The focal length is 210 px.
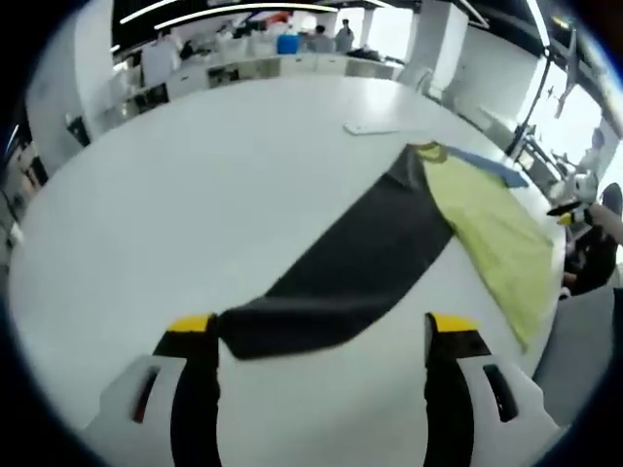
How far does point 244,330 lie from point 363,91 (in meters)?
0.823

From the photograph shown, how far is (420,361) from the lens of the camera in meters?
0.154

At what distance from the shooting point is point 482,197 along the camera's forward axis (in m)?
0.322

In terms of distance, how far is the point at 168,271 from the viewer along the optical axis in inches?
7.25

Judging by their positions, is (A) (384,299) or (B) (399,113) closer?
(A) (384,299)

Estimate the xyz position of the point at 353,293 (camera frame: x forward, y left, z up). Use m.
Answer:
(0.189, -0.032, -0.061)

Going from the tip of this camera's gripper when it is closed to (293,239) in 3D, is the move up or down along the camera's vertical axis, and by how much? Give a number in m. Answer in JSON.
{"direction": "up", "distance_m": 0.039}

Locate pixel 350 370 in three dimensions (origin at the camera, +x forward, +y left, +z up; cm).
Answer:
(14.9, -2.7, -12.3)

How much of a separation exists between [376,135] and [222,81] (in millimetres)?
4171

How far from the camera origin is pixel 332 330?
0.166 meters

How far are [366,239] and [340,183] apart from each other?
102 mm

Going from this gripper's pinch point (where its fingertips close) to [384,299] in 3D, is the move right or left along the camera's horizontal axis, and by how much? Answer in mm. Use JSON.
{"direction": "right", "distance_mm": 67}

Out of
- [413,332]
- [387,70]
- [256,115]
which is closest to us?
[413,332]

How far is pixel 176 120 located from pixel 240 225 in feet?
1.607

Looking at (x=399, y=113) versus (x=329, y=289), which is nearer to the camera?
(x=329, y=289)

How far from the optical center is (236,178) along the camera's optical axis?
28.2 cm

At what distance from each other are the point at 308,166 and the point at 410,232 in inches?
7.01

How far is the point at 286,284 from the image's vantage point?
18.9 cm

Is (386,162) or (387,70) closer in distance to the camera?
(386,162)

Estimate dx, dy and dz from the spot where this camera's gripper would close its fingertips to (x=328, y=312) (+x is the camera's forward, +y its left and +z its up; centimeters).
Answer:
(4.6, -1.0, -2.3)

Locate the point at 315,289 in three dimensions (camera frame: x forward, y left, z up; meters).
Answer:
(0.189, 0.004, -0.057)

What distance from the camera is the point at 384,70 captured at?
6.673 ft

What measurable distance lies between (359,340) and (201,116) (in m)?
0.610

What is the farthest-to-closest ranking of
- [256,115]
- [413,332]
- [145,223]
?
[256,115] > [145,223] > [413,332]

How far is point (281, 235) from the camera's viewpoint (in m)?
0.229

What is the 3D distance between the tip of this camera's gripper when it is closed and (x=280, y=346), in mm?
64

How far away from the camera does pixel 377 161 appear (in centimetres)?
34.2
